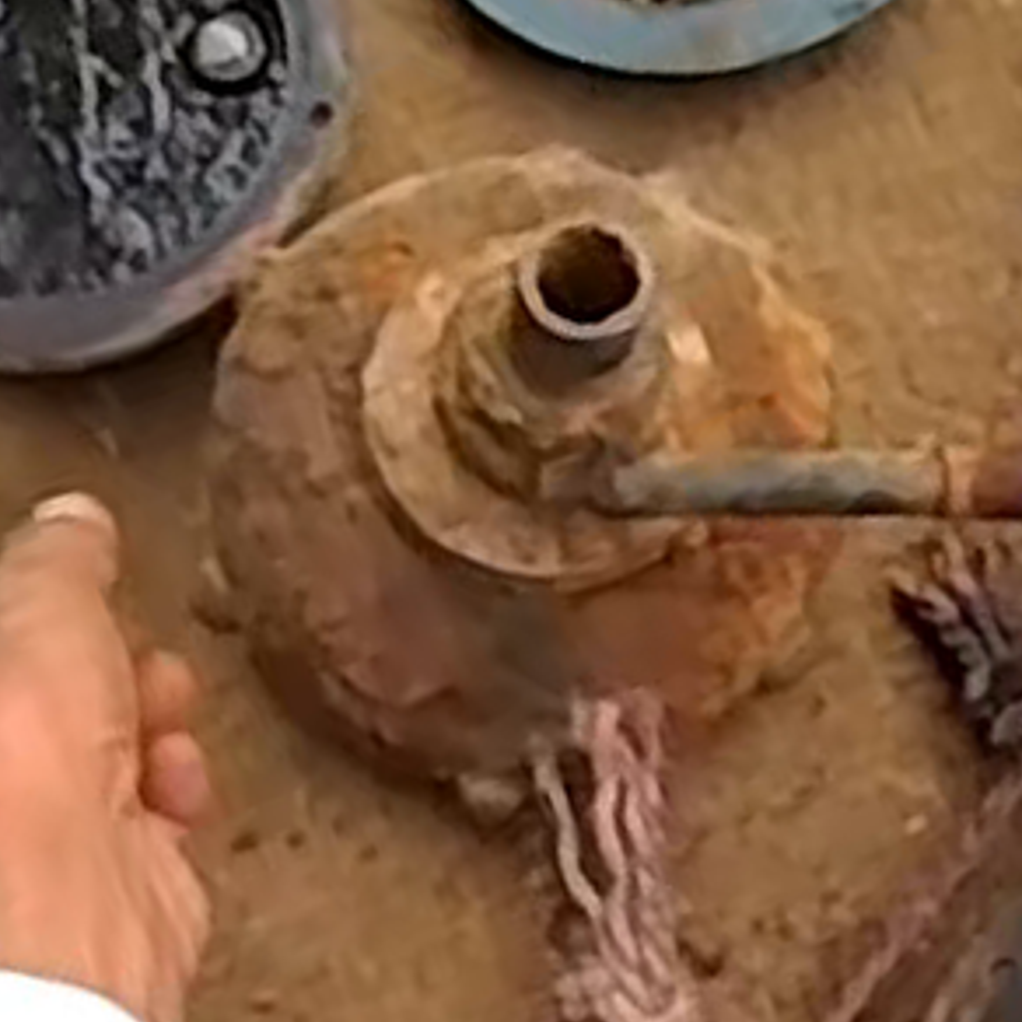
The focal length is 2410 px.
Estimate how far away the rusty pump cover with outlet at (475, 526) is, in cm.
52.6
